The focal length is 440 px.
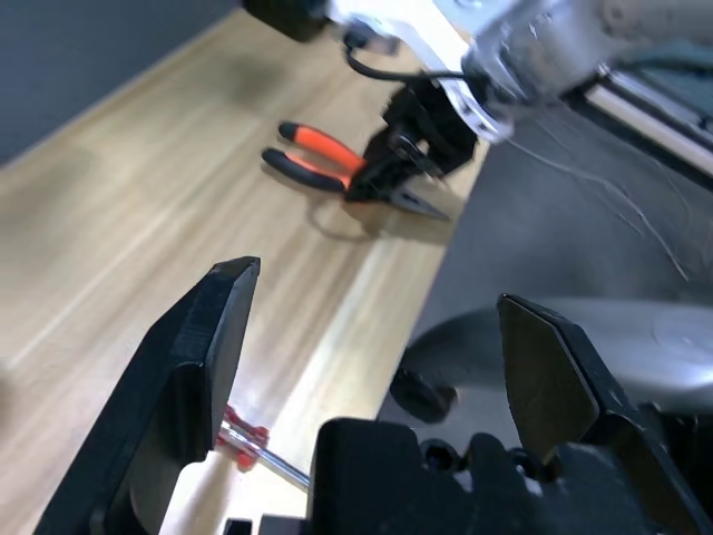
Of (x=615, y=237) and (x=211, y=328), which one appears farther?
(x=615, y=237)

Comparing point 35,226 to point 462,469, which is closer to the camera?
point 462,469

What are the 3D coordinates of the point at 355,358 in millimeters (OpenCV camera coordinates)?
(2, 57, 288)

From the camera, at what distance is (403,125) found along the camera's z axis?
299mm

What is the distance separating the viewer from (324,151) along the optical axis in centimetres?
36.3

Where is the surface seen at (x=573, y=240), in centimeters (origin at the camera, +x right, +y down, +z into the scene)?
(64.4, -9.0, 127.1)

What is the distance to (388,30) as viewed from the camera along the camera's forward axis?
26.1 centimetres

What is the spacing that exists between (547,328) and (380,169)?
0.795 feet

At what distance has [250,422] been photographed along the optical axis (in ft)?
0.836

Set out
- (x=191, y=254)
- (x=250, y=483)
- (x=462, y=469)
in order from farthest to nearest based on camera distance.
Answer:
1. (x=191, y=254)
2. (x=250, y=483)
3. (x=462, y=469)

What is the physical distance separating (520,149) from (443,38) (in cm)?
131.9

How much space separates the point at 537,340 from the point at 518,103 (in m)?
0.198

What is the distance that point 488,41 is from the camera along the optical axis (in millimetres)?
247

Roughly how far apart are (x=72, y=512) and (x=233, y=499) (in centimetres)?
20.1

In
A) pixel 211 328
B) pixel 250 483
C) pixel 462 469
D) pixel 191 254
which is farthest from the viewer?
pixel 191 254

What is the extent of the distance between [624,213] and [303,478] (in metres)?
1.467

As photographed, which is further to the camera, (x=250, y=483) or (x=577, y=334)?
(x=250, y=483)

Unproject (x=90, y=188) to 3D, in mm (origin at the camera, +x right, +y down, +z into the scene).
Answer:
(-192, -61, 322)

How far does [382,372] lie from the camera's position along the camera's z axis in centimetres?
28.6

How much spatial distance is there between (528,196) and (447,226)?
1090 millimetres

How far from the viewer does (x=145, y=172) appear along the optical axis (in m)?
0.341

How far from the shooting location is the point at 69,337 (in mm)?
263

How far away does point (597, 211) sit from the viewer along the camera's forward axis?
136.3cm
